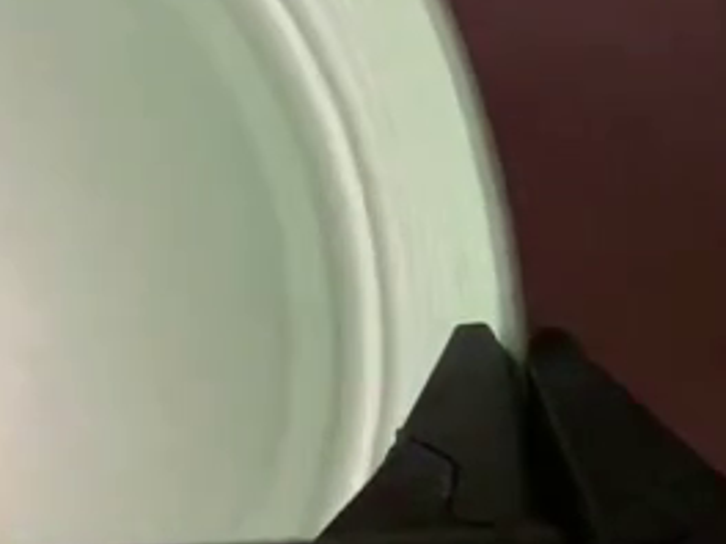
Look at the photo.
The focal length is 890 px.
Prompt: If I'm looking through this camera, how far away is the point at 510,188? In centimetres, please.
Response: It's roughly 29.1 centimetres from the lens.

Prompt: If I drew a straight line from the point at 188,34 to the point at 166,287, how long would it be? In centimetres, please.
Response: My estimate is 4.4 centimetres.

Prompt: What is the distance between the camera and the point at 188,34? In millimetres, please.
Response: The point at 188,34 sits about 149 millimetres away.

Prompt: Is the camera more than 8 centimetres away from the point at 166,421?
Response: Yes.

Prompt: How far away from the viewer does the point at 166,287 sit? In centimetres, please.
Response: About 16.0 centimetres.

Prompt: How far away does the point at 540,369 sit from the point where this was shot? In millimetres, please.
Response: About 92 millimetres from the camera.

